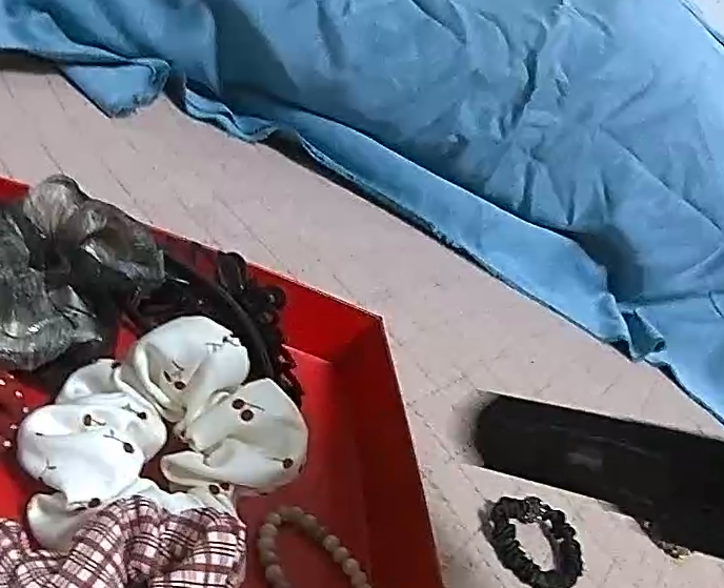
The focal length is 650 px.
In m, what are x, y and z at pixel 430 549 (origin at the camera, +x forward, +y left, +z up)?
(0.195, -0.023, -0.081)

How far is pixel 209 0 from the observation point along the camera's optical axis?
498mm

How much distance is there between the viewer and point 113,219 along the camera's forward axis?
0.227 m

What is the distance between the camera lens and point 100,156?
1.247 feet

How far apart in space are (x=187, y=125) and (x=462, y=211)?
24.7 centimetres

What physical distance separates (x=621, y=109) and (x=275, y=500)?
20.58 inches

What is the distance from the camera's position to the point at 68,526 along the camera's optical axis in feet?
0.493

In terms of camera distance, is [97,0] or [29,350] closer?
[29,350]

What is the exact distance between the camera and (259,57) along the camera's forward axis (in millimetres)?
524

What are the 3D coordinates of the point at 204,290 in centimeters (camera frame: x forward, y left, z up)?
(23.4, 5.7, 0.2)

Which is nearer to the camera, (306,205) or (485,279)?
(306,205)

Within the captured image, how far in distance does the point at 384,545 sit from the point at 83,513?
0.109 m

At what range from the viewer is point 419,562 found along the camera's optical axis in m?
0.196

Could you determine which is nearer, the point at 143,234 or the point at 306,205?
the point at 143,234

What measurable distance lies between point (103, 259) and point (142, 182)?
0.584ft

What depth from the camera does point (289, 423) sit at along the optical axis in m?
0.197

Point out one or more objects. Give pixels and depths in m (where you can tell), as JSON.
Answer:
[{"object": "red tray", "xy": [393, 431], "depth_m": 0.250}, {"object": "black bead bracelet", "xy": [534, 543]}, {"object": "blue shirt", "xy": [438, 32], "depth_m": 0.543}, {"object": "beige bead bracelet", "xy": [320, 562]}]

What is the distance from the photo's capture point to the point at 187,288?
23.2cm
